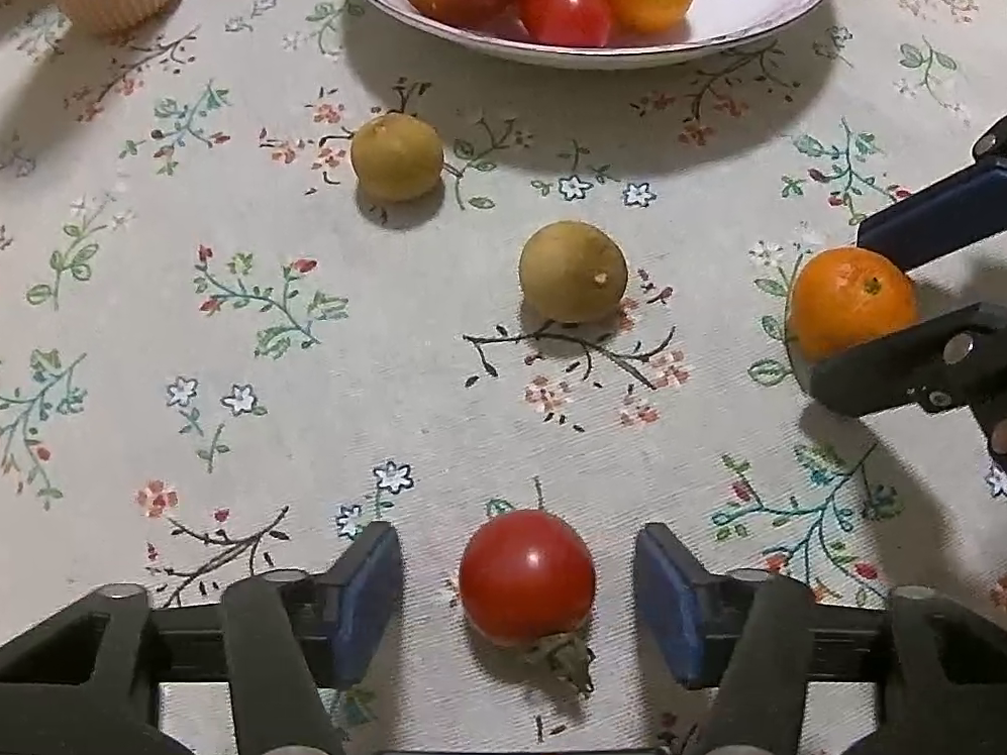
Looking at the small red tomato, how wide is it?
about 2.8 cm
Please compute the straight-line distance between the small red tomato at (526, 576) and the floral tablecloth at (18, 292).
about 18.9 cm
